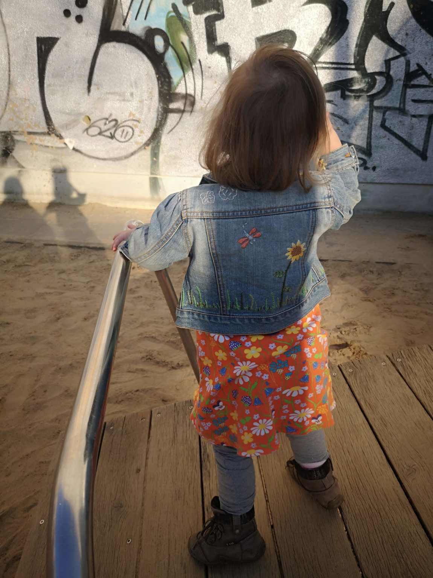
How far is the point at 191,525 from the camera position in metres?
1.27

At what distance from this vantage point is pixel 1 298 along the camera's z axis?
11.6ft

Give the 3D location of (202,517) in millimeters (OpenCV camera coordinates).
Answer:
(-44, 688, 1292)

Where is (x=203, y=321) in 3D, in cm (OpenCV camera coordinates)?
(-3, 8, 111)

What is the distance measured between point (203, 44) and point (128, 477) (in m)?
4.47

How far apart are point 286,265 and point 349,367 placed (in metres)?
0.94

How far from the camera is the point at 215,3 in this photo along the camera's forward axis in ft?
14.3

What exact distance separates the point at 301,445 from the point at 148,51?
15.2 ft

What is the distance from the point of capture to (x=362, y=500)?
1.27m

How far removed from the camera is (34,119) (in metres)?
5.08

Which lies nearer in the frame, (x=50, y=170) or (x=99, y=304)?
(x=99, y=304)

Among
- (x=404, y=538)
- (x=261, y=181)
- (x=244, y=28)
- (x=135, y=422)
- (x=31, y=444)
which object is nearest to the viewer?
(x=261, y=181)

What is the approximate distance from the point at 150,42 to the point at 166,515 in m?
4.72

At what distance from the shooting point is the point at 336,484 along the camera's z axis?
1.26m

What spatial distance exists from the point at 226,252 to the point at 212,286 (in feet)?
0.34

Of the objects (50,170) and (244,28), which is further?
(50,170)

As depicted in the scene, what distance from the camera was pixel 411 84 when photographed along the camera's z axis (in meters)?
4.53

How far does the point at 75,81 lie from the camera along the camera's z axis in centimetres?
483

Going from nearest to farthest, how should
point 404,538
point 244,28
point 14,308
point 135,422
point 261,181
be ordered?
point 261,181, point 404,538, point 135,422, point 14,308, point 244,28

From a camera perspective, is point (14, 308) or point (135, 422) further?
point (14, 308)

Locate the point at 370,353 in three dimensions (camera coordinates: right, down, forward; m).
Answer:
(1.04, 0.43, 2.90)

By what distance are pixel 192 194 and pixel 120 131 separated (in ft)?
14.6

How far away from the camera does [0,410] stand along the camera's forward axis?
2484 millimetres
